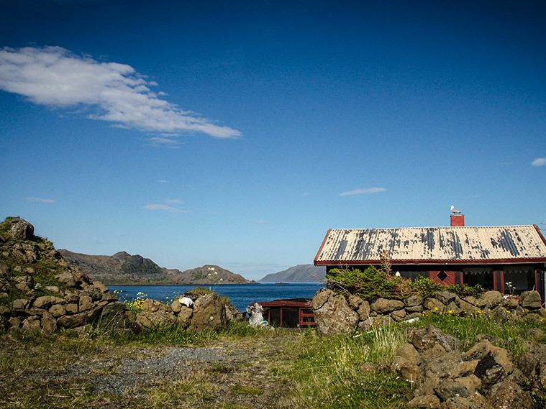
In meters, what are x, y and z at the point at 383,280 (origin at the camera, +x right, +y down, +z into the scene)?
(3.88, 2.69, 15.39)

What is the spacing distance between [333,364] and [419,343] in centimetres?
202

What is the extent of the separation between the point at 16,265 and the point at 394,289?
13.3 m

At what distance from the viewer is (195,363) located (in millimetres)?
10747

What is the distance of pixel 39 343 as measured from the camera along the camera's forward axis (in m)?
12.0

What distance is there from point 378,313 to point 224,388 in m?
7.37

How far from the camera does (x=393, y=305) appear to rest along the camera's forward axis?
14.3 metres

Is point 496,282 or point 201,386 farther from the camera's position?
point 496,282

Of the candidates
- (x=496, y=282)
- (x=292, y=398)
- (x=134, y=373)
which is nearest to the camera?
(x=292, y=398)

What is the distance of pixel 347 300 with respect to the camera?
49.2 feet

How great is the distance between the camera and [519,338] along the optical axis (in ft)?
31.2

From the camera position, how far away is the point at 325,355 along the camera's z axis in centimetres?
1066

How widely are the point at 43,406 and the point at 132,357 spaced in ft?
12.8

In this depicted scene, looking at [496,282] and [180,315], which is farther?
[496,282]

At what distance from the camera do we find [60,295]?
15.5 meters

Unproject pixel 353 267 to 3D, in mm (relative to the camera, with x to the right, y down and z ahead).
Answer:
(3849, 3023, 20947)

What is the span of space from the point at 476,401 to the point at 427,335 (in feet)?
12.5

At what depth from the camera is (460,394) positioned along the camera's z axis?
6183 millimetres

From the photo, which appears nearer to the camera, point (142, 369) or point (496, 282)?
point (142, 369)

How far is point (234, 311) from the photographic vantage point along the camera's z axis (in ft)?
59.7

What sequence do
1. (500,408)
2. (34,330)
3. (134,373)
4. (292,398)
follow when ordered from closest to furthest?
(500,408)
(292,398)
(134,373)
(34,330)

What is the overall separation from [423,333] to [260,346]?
5085 millimetres

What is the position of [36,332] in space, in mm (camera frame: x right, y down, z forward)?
(-6405, 3499, 12660)
